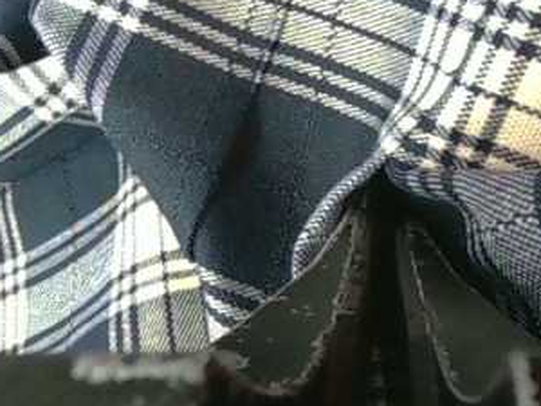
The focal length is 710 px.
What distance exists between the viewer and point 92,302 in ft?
0.715

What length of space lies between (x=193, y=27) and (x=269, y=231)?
0.051 metres

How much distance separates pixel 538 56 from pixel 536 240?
35 mm

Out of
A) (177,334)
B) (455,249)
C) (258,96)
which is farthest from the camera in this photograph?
(177,334)

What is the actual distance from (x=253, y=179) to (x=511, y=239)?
69 millimetres

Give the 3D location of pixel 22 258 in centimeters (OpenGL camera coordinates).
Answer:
(-7.7, -1.7, -24.0)

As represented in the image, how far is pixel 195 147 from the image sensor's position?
0.169 metres

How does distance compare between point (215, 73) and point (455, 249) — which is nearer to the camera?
point (455, 249)

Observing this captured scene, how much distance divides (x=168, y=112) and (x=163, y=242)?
48mm

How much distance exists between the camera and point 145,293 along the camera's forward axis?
20.4 cm

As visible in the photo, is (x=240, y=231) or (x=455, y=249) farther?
(x=240, y=231)

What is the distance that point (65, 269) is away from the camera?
0.230 metres

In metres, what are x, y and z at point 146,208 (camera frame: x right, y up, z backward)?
(-0.035, -0.001, -0.212)

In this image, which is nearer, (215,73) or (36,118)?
(215,73)

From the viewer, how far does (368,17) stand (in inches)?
5.89

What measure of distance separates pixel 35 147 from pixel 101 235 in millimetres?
34

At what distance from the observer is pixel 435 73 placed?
13.6 centimetres

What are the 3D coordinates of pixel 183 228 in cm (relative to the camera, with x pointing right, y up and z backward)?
(-2.0, -0.6, -17.3)

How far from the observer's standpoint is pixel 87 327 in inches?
8.54

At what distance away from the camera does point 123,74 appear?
0.562 feet

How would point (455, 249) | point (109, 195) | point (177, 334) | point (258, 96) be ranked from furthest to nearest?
point (109, 195), point (177, 334), point (258, 96), point (455, 249)

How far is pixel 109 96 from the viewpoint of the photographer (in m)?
0.173

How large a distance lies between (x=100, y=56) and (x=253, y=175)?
0.046 meters
